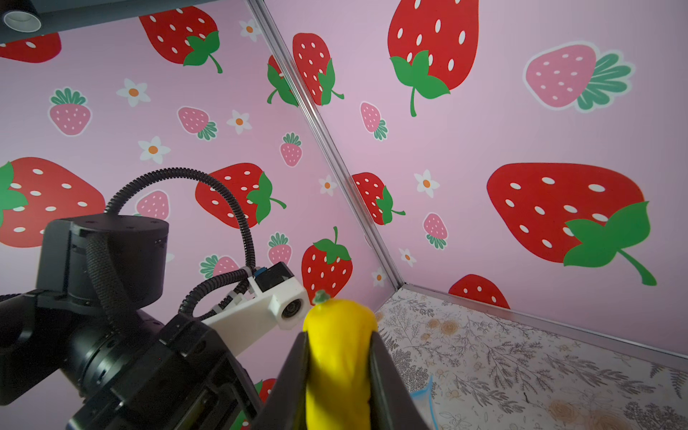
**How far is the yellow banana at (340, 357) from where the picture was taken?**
approximately 3.1 inches

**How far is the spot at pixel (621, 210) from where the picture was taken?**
approximately 12.0 inches

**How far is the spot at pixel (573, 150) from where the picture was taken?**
approximately 12.4 inches

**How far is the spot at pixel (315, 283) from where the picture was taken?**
approximately 28.4 inches

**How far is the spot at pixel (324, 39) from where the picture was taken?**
approximately 23.0 inches

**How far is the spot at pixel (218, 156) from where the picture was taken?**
approximately 25.2 inches

